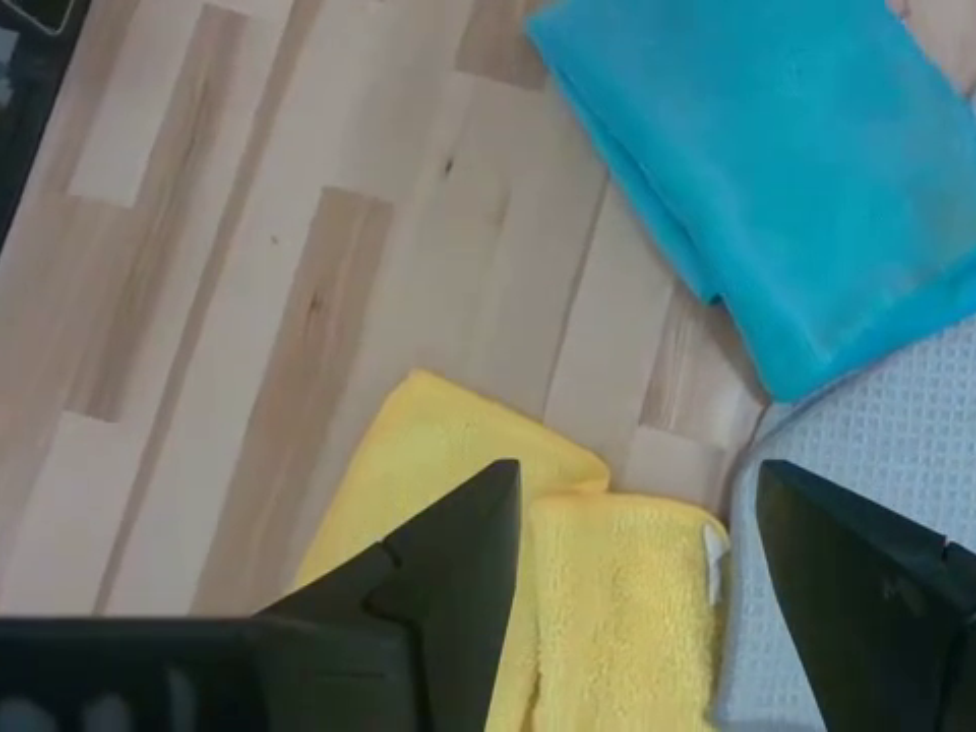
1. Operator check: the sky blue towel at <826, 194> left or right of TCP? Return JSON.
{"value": "right"}
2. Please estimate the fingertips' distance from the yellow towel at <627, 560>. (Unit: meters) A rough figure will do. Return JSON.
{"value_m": 0.20}
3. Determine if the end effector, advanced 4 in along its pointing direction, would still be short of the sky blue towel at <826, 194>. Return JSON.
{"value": true}
